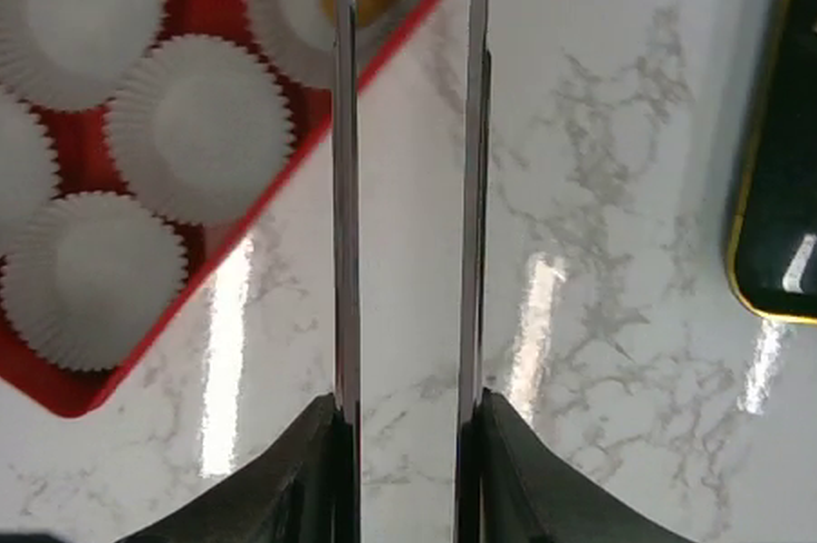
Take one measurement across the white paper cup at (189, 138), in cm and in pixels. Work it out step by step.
Physical size ≈ 7.5 cm
Opposite edges: (140, 198), (256, 59)
Apparent size = √((256 - 140)² + (198 - 59)²) = 181 px
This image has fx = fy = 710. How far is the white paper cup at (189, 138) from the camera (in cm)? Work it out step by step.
Distance = focal length · physical size / apparent size = 710 · 7.5 / 181 = 29.4 cm
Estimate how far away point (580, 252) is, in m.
0.344
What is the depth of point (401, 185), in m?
0.329
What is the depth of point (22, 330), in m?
0.303
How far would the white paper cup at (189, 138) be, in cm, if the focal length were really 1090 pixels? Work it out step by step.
Distance = focal length · physical size / apparent size = 1090 · 7.5 / 181 = 45.2 cm
